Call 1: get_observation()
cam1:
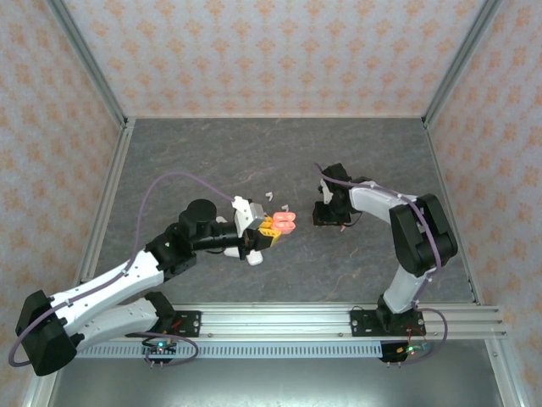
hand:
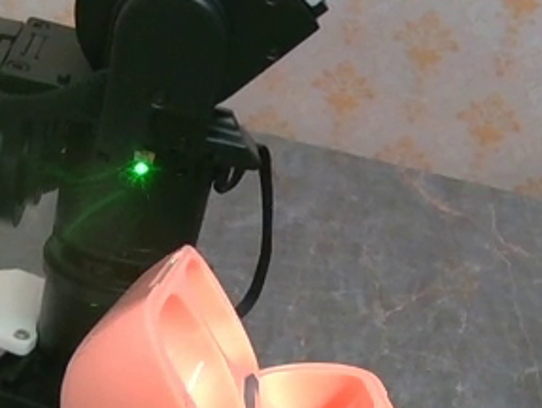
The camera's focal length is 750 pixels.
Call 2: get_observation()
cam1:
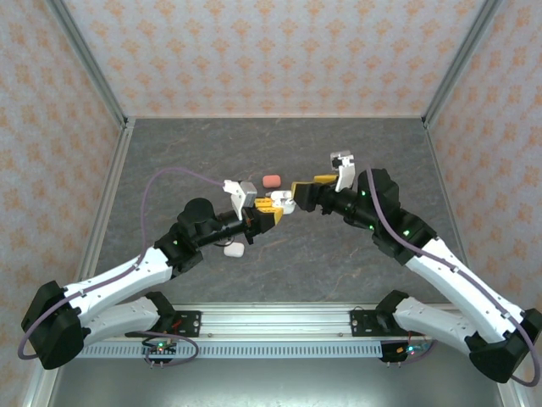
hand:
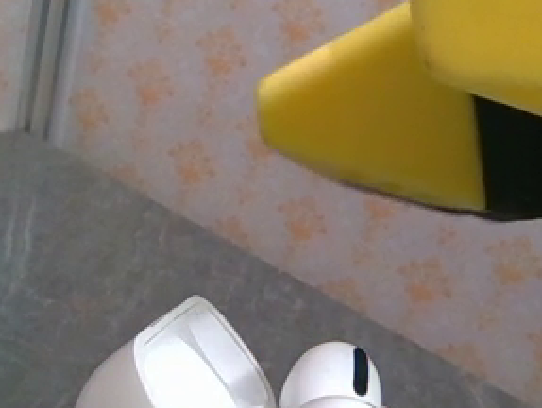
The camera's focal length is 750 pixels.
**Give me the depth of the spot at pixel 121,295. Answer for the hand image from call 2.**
618 mm.

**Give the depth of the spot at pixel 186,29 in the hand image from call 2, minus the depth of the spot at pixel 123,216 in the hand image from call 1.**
512 mm.

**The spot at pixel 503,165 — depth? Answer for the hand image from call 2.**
181 mm.

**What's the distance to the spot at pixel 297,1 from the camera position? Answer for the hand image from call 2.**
726 mm.

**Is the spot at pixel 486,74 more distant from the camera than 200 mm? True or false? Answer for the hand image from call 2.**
False.

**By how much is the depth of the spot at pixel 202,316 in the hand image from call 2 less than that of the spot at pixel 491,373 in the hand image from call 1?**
375 mm.

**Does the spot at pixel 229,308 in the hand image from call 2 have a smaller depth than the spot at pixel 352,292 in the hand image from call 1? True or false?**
False.

